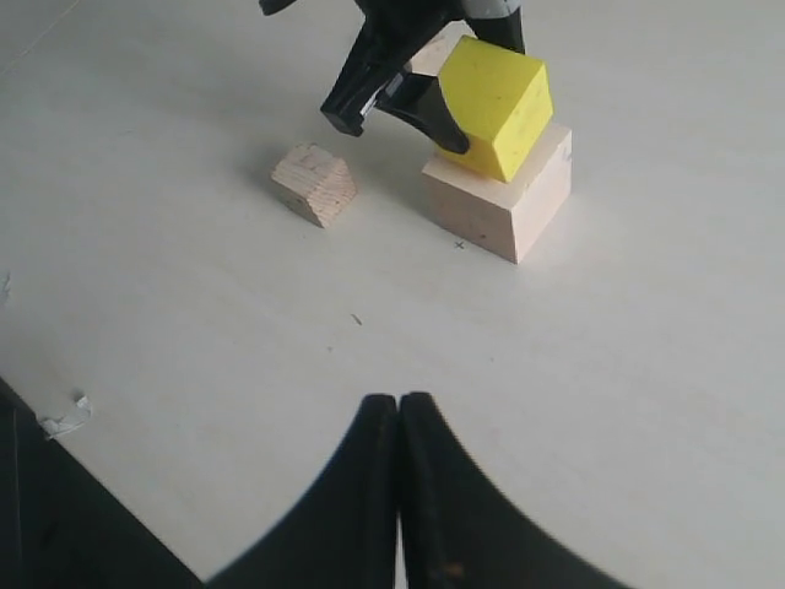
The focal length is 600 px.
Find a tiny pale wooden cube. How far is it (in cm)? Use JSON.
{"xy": [497, 215], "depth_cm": 43.6}
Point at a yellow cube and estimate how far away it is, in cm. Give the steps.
Pixel: (494, 86)
Opposite edges: (471, 168), (510, 50)
Span in pixels = √((510 − 471)² + (168 − 50)²) = 124 px
True span ≈ 7.9 cm
Depth = focal length × true span / span in pixels = 600 × 7.9 / 124 = 38.2 cm
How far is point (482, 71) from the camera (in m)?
0.389
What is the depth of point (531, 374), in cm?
44.2
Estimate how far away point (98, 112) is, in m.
0.707
